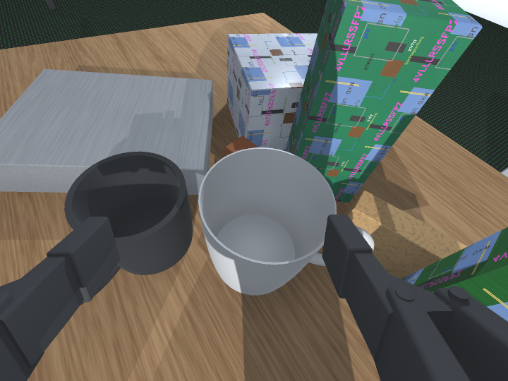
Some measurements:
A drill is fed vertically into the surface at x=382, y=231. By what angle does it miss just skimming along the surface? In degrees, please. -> 0°
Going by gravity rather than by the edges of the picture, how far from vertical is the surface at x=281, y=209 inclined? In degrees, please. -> 5°
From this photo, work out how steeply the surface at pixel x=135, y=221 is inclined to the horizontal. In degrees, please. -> 0°
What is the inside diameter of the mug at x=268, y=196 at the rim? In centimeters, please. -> 9 cm
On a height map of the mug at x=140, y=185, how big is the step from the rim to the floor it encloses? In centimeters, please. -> 7 cm
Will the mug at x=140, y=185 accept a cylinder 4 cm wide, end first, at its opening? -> yes
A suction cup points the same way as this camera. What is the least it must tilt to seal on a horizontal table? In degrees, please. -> 36°
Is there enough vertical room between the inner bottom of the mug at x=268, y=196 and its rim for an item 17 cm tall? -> no
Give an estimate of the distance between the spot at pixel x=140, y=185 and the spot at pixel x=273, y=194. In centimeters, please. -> 12 cm
